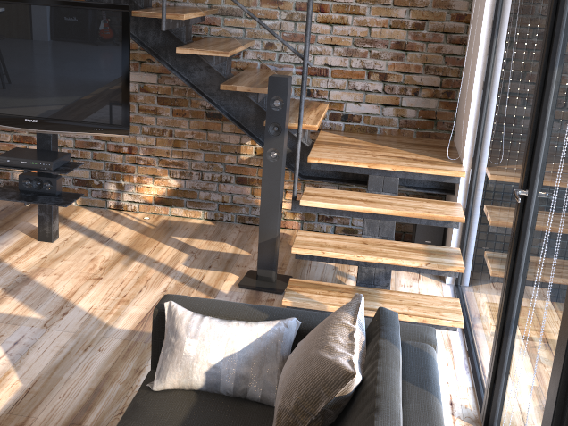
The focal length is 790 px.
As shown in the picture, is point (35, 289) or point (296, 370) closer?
point (296, 370)

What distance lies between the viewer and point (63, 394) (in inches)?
129

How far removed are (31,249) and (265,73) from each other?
1.84m

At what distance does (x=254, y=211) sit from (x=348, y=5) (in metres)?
1.54

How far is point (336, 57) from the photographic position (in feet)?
17.2

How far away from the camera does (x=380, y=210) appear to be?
14.0 feet

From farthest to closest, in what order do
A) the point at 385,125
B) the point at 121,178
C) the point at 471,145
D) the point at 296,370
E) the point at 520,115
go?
1. the point at 121,178
2. the point at 385,125
3. the point at 471,145
4. the point at 520,115
5. the point at 296,370

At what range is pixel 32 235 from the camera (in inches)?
201

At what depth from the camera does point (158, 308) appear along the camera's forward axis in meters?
2.78

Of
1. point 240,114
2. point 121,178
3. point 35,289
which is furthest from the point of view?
point 121,178

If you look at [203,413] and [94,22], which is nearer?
[203,413]

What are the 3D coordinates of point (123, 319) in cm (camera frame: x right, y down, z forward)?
(-82, 54, 400)

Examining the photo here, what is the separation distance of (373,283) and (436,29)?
1.85 m

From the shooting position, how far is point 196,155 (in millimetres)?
5545

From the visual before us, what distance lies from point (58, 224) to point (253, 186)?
1361 mm

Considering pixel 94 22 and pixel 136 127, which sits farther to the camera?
pixel 136 127

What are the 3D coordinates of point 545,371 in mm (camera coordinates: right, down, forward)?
(808, 490, 2495)

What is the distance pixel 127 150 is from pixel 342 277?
1869 millimetres

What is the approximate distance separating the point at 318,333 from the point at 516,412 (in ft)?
2.89

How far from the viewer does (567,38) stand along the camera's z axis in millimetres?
2680

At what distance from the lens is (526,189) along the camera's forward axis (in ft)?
9.77

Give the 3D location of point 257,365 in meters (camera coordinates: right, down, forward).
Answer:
(-0.09, 0.50, 2.60)

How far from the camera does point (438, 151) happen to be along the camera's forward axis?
493 centimetres
